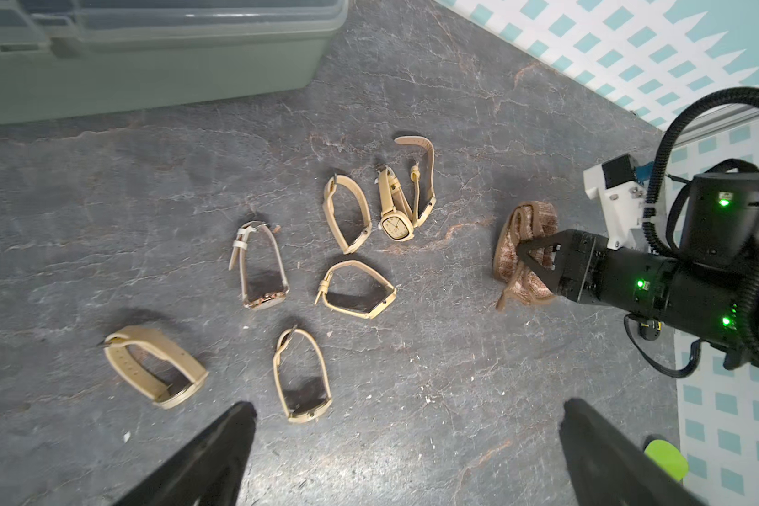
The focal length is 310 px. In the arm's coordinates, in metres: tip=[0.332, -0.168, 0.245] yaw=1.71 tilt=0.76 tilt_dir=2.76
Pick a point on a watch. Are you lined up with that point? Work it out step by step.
Watch: pixel (273, 298)
Going straight down, the gripper lands at: (306, 342)
Gap right in the picture ≈ -0.034 m
Gap up in the picture ≈ 0.040 m
Picture right, in the arm's axes = (cos(yaw), sin(yaw)) = (cos(1.71), sin(1.71)) = (-0.139, 0.990)
Picture up, in the arm's axes = (-sin(yaw), cos(yaw)) = (-0.990, -0.139)
Move = gap right × picture right + gap up × picture up = -0.034 × (-0.139, 0.990) + 0.040 × (-0.990, -0.139) = (-0.035, -0.039) m
Goal = tip + move = (0.332, -0.168) + (-0.035, -0.039) = (0.297, -0.207) m
Distance to move = √((-0.035)² + (-0.039)²) = 0.052 m
Lined up (within 0.02 m)? 0.052 ≥ 0.02, so no
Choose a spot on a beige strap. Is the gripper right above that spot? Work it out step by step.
Beige strap: pixel (145, 338)
Going straight down, the gripper lands at: (306, 342)
Gap right in the picture ≈ -0.121 m
Gap up in the picture ≈ 0.011 m
Picture right, in the arm's axes = (cos(yaw), sin(yaw)) = (cos(1.71), sin(1.71)) = (-0.139, 0.990)
Picture up, in the arm's axes = (-sin(yaw), cos(yaw)) = (-0.990, -0.139)
Move = gap right × picture right + gap up × picture up = -0.121 × (-0.139, 0.990) + 0.011 × (-0.990, -0.139) = (0.006, -0.121) m
Goal = tip + move = (0.332, -0.168) + (0.006, -0.121) = (0.338, -0.289) m
Distance to move = √(0.006² + (-0.121)²) = 0.121 m
Lined up (within 0.02 m)? 0.121 ≥ 0.02, so no
